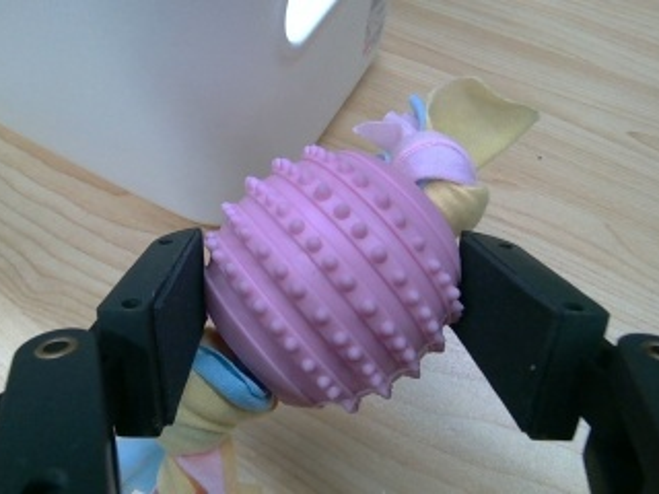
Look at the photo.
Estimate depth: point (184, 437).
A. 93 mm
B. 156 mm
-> A.
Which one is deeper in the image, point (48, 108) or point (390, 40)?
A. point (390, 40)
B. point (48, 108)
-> A.
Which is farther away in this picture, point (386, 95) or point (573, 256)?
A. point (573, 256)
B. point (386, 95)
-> B.
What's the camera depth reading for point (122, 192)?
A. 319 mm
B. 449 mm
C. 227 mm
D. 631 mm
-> C.
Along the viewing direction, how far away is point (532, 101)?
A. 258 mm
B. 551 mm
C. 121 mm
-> A.
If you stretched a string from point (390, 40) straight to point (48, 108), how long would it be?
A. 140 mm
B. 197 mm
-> B.
